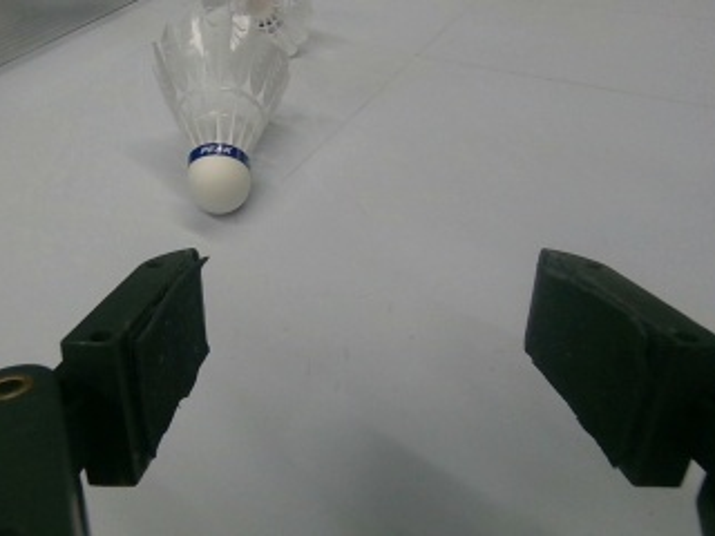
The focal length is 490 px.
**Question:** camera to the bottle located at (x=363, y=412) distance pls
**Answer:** Not in this picture

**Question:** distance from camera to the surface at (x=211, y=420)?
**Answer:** 16.8 centimeters

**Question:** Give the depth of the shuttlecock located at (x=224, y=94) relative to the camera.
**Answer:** 24.8 centimeters

